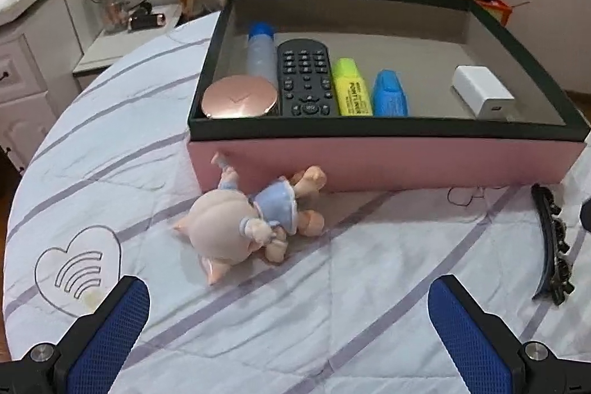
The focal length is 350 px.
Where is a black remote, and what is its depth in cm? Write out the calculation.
Pixel: (303, 77)
Edge pixels: (278, 78), (331, 78)
Span in the image = 331 − 278 = 53 px
Real span ≈ 4.2 cm
Depth = focal length × real span / span in the image = 350 × 4.2 / 53 = 27.7 cm
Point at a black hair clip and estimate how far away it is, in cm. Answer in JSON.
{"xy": [550, 243], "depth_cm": 17.4}
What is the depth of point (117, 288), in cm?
9.4
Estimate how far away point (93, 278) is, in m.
0.170
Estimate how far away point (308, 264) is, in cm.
18.3
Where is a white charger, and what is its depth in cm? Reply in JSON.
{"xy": [482, 90], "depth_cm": 24.9}
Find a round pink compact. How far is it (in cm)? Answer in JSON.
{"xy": [239, 98], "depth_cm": 19.1}
